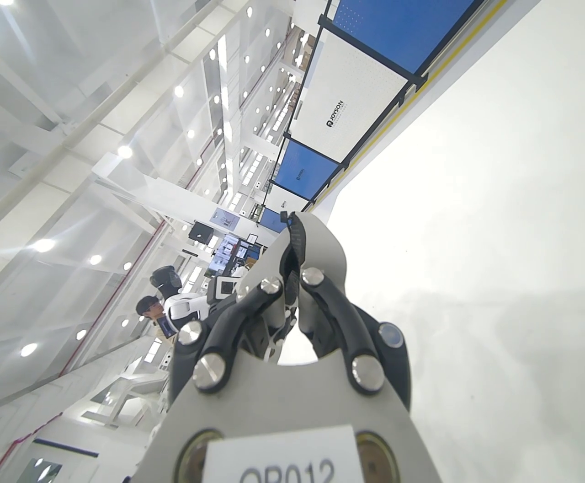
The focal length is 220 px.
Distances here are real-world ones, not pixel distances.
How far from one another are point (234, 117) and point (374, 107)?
18.102 feet

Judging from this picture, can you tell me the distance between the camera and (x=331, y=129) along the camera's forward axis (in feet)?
9.005

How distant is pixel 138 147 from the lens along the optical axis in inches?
188.11

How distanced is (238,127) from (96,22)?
11.681 ft

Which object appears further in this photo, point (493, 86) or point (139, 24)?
point (139, 24)

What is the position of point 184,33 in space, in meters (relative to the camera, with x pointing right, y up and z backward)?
(-2.660, 4.709, -4.859)

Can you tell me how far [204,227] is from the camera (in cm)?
534.0

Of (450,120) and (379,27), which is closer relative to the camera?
(450,120)

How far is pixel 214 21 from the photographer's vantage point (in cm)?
506.6

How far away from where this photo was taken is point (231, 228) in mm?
5345

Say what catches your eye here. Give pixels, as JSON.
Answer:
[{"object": "zip tie", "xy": [285, 214]}]

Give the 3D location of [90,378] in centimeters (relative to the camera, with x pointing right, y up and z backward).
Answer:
(-573.0, -408.9, -559.2)

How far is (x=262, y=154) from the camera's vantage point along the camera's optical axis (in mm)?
7144

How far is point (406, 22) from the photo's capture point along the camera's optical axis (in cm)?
165.1

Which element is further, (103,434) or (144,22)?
(103,434)

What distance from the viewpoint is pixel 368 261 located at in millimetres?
355

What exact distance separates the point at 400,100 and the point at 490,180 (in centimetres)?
252.2

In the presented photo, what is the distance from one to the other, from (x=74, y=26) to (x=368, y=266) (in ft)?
19.895
